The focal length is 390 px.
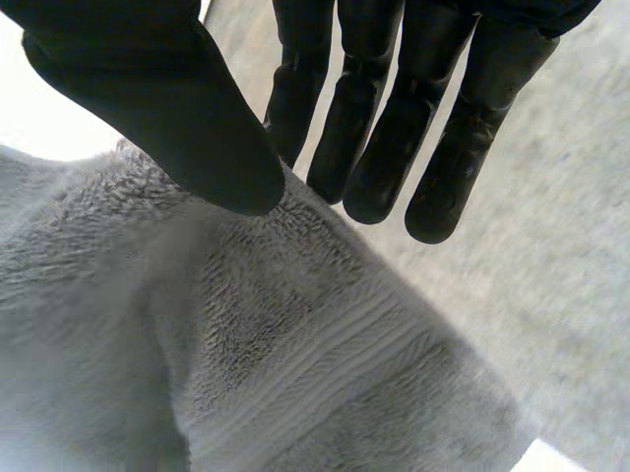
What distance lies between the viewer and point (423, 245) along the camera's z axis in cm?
68.7

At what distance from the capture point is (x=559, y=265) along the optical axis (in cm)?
58.6

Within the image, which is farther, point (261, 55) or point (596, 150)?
point (261, 55)

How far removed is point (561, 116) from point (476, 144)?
0.587 meters

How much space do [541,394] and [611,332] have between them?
14.0cm

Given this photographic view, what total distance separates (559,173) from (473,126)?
0.574 m

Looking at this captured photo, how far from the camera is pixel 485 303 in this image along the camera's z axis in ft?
2.099

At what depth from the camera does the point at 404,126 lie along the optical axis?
12.6cm

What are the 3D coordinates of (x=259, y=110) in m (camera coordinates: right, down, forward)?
(-0.115, -0.270, 0.855)

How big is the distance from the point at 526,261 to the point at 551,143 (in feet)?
0.607

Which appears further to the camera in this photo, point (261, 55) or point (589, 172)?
point (261, 55)

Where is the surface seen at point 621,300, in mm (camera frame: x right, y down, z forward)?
(444, 97, 549)

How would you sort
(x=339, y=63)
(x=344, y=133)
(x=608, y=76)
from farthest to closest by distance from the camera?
1. (x=339, y=63)
2. (x=608, y=76)
3. (x=344, y=133)

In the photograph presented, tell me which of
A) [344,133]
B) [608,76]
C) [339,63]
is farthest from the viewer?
[339,63]

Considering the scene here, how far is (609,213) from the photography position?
0.554 metres

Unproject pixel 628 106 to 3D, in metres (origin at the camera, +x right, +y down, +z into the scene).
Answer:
(0.445, -0.177, 0.539)

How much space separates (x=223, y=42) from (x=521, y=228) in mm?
750

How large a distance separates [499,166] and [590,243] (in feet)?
0.565

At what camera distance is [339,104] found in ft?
0.454

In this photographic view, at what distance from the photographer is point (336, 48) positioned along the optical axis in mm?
756

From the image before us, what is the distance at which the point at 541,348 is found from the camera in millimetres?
601

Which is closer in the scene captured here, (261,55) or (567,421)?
(567,421)

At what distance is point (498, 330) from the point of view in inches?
24.88
